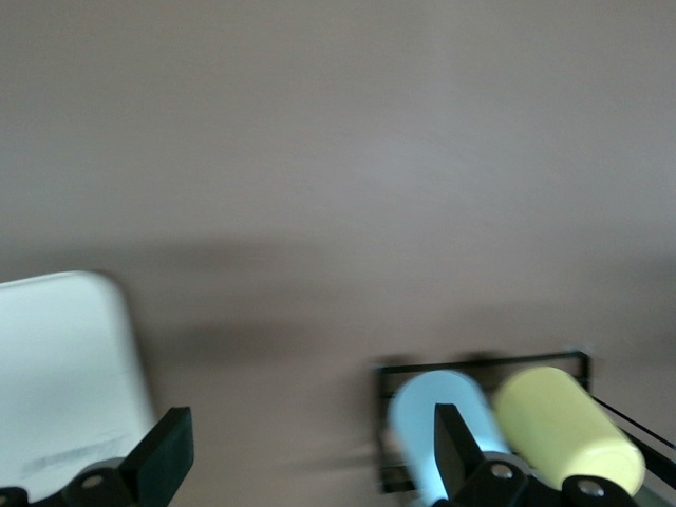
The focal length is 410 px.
**Question:** Work out how much the end effector should move sideways and vertically to point at the yellow cup @ (564, 423). Use a full sentence.
**Answer:** Getting the TCP in line with the yellow cup @ (564, 423) takes 0.173 metres right and 0.070 metres down.

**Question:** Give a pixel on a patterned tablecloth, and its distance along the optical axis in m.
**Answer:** I can't see the patterned tablecloth here.

**Question:** From the camera, how far is the blue cup? Use a full sentence.
**Answer:** The blue cup appears at a camera distance of 0.303 metres.

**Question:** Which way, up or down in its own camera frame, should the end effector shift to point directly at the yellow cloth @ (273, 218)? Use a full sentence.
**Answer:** There isn't a yellow cloth in this view.

